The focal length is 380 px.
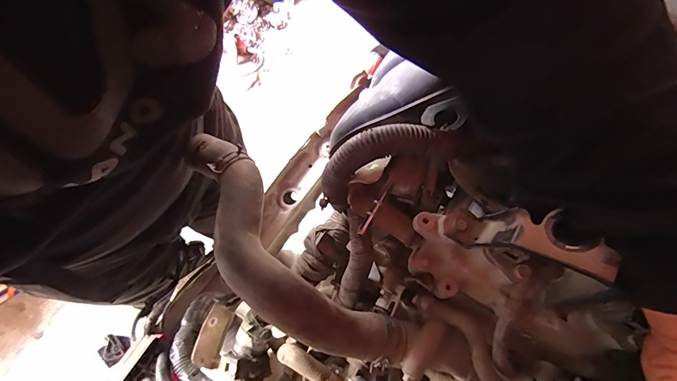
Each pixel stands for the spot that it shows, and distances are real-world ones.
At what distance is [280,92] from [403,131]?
5.059 ft

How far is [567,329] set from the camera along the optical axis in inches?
11.77

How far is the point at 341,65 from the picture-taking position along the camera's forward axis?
1.711m

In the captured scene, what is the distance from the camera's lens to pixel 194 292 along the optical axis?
73.6 cm

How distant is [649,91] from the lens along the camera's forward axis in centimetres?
18.9

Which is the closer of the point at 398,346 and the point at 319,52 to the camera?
the point at 398,346

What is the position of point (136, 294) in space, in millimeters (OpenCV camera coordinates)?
(-370, 190, 709)

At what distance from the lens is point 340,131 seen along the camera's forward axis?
344 millimetres

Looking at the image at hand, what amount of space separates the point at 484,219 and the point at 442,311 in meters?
0.099

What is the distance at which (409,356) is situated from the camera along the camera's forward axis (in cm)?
35.5

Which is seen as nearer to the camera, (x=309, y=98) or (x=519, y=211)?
(x=519, y=211)

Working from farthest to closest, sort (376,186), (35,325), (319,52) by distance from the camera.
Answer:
(319,52) > (35,325) > (376,186)

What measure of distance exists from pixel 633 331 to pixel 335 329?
0.218m

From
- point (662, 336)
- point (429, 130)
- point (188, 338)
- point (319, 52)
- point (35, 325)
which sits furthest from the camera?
point (319, 52)

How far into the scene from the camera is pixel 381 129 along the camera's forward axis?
11.24 inches

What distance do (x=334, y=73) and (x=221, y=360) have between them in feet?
4.832

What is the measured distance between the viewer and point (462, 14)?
0.243m

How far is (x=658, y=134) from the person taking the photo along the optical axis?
18.8cm

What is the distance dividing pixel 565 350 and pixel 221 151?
36.6 centimetres

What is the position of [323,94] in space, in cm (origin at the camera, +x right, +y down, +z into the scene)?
(-6.6, -44.6, 173.5)

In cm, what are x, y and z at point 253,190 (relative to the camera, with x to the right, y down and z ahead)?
(-8.1, -0.1, 36.4)

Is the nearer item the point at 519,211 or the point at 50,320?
the point at 519,211

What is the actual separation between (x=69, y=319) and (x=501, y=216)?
1589 mm
